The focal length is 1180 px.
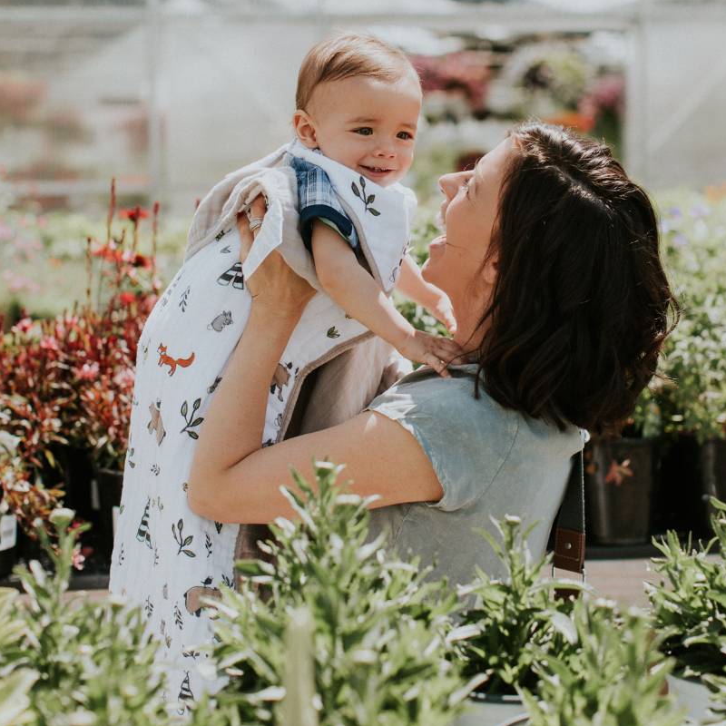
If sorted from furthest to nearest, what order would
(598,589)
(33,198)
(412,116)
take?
1. (33,198)
2. (598,589)
3. (412,116)

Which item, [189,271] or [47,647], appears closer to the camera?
[47,647]

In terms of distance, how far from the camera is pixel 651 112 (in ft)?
39.2

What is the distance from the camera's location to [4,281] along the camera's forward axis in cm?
504

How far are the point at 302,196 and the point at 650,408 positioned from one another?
1.80 metres

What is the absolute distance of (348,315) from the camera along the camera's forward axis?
179 cm

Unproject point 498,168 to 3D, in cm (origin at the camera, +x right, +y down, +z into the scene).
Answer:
(20, -28, 172)

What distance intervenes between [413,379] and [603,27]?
10.8 meters

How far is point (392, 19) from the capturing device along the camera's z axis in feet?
37.6

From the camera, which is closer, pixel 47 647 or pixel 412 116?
pixel 47 647

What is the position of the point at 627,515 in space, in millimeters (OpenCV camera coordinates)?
(725, 419, 3217)

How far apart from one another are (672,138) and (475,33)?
2.25 meters

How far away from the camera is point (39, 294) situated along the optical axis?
4.93 m

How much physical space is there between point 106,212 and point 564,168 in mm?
9462

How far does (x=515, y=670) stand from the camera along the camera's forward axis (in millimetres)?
1036

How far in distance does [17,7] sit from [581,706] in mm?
11092

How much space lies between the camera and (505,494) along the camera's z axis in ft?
5.38

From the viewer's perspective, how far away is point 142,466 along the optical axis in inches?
70.4

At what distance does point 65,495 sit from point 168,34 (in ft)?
28.7

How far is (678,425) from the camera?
11.1ft

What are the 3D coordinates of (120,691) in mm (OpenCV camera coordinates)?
(-179, 242, 864)

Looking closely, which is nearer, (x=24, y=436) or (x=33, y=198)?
(x=24, y=436)

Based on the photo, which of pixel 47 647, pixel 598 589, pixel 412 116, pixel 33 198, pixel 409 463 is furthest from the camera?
pixel 33 198
